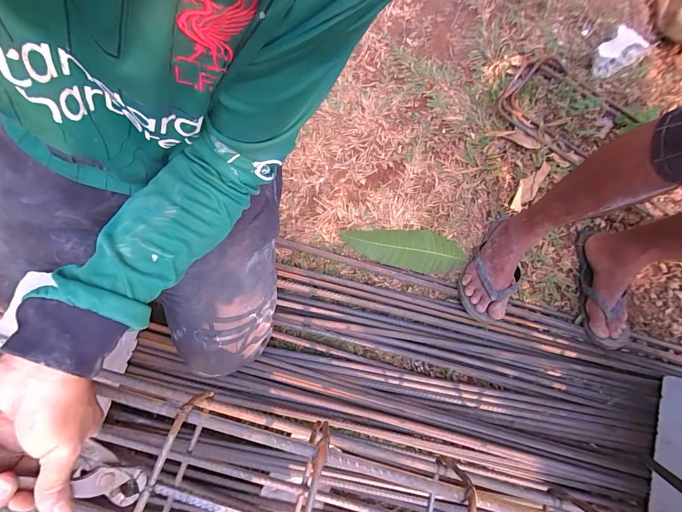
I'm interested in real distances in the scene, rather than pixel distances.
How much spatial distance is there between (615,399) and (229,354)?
771 mm

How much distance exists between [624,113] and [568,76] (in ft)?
0.520

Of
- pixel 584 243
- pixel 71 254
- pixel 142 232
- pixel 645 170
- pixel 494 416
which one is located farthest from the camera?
pixel 584 243

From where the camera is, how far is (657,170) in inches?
15.72

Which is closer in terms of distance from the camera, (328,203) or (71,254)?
(71,254)

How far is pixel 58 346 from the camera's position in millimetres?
256

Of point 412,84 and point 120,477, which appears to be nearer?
point 120,477

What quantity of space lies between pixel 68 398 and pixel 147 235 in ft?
0.470

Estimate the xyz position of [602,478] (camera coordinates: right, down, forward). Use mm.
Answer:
(512, 436, 637)

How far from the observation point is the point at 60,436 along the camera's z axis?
0.823 feet

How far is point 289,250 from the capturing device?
0.748m

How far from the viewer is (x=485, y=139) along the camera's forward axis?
77.5 cm

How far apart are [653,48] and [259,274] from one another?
1.120 m

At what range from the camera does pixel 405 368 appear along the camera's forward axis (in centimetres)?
71.2

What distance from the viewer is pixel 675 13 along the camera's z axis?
801 millimetres

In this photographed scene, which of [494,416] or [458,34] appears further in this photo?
[458,34]

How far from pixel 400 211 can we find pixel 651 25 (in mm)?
807

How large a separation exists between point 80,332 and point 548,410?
2.591ft

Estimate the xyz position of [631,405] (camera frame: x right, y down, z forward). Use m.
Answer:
(0.592, 0.305, 0.663)

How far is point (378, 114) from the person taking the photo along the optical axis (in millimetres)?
797

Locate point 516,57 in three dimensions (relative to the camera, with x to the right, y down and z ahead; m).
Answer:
(0.439, -0.496, 0.815)

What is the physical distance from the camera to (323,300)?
73.6 cm

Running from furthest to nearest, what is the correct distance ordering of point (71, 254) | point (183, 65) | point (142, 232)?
point (71, 254) > point (142, 232) > point (183, 65)
